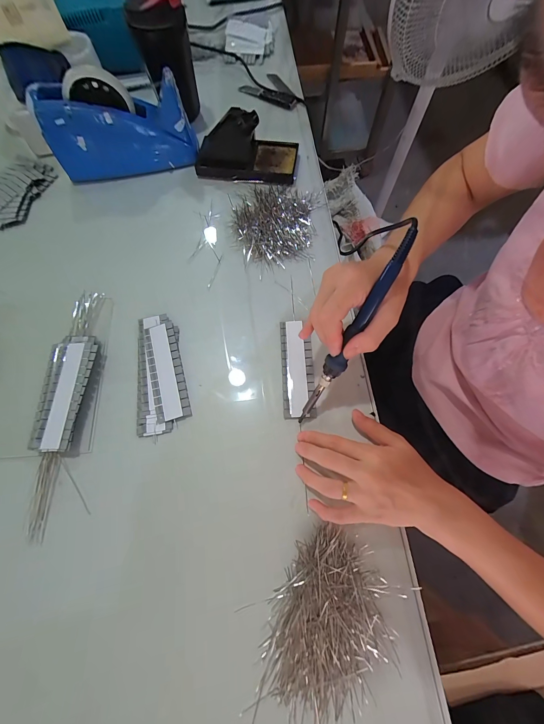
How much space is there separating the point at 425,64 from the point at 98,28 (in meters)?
0.72

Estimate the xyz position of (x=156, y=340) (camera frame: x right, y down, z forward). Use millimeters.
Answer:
(-147, -27, 370)

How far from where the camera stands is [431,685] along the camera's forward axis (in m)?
0.26

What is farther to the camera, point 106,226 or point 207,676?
point 106,226

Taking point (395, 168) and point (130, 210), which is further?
point (395, 168)

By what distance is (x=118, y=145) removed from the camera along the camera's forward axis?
43.9 centimetres

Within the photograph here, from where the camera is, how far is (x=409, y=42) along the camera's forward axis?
23.50 inches

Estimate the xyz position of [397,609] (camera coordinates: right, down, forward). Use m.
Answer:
(0.119, 0.235, 0.276)

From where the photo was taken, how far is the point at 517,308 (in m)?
0.26

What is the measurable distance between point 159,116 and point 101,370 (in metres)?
0.38

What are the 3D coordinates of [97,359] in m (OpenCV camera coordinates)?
(-0.222, -0.003, 0.371)

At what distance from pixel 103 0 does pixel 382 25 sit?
1641 millimetres

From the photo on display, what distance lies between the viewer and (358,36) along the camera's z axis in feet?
4.30

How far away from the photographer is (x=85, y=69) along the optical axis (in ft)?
1.20

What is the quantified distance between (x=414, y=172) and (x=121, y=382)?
1.79 meters

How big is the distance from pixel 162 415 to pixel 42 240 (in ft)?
1.13

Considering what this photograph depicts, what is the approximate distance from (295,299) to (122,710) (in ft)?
1.51

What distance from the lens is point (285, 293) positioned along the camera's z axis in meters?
0.40

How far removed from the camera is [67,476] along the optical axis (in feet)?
1.07

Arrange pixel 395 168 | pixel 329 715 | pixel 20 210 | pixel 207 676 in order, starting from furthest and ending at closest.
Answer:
pixel 395 168, pixel 20 210, pixel 207 676, pixel 329 715

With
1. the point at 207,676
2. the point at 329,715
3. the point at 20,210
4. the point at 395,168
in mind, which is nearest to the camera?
the point at 329,715

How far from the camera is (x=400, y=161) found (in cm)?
97.7

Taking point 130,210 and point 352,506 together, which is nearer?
point 352,506
